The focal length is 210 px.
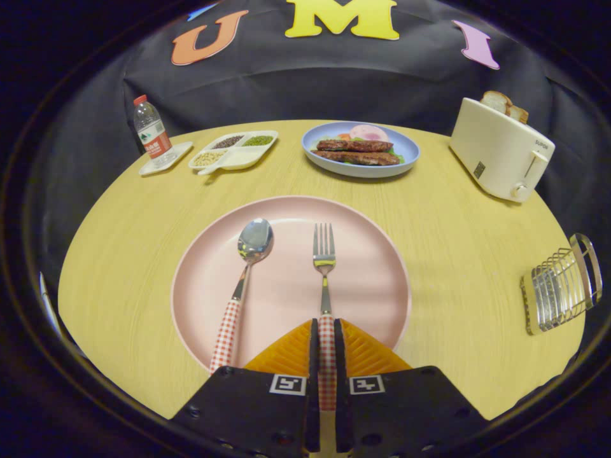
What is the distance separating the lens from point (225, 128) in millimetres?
517

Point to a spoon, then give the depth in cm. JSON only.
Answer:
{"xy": [244, 273], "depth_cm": 17.5}

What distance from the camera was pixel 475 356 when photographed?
0.318ft

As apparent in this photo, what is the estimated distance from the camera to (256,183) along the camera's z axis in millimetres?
296

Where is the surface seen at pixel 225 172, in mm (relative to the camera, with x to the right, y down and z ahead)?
(-143, -113, 328)

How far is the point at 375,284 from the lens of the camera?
163 mm

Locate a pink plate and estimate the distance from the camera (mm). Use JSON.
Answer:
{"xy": [365, 280], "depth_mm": 168}

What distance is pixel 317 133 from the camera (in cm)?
35.6

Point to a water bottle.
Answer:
(151, 132)

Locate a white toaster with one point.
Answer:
[500,152]

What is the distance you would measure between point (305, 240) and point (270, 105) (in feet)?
1.92

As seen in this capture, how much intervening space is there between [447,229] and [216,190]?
33.4cm

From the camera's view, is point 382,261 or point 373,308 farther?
point 382,261

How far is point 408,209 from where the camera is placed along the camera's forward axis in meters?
0.24

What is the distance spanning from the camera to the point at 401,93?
438 millimetres

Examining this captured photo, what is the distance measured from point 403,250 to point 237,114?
69.3 cm

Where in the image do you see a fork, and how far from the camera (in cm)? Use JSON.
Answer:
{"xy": [324, 267], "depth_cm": 18.1}

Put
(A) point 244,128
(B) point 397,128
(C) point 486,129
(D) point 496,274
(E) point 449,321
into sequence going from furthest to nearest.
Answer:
(A) point 244,128 → (B) point 397,128 → (C) point 486,129 → (D) point 496,274 → (E) point 449,321

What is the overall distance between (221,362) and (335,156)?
0.30 meters

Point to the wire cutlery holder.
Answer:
(559, 286)

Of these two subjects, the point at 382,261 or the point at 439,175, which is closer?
the point at 382,261

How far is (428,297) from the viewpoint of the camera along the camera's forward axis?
6.12 inches

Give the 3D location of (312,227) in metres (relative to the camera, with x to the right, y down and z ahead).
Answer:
(0.008, -0.002, 0.215)
